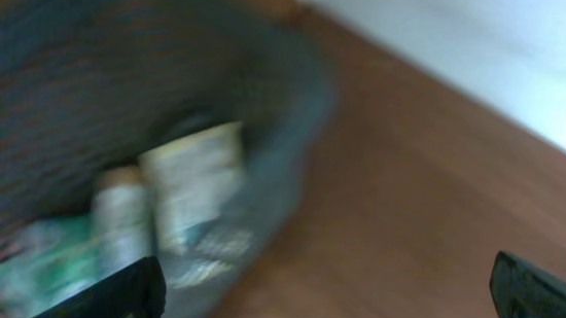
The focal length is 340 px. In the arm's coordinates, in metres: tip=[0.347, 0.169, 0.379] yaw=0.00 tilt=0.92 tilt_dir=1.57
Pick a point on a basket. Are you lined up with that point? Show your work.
Basket: pixel (142, 62)
Going straight down, the gripper lands at: (329, 310)
Error right in the picture: about -0.226 m
Error up in the picture: about 0.261 m
Picture right, in the arm's axes = (cos(yaw), sin(yaw)) = (cos(0.00), sin(0.00)) = (1.000, 0.000)
Picture up, in the arm's axes = (-sin(yaw), cos(yaw)) = (0.000, 1.000)
Move = error right * picture right + error up * picture up = -0.226 * (1.000, 0.000) + 0.261 * (0.000, 1.000) = (-0.226, 0.261) m
New position = tip + move = (0.347, 0.169) + (-0.226, 0.261) = (0.121, 0.430) m
Distance to move = sqrt((-0.226)^2 + 0.261^2) = 0.345 m
Lined up (within 0.02 m)? 0.345 >= 0.02, so no
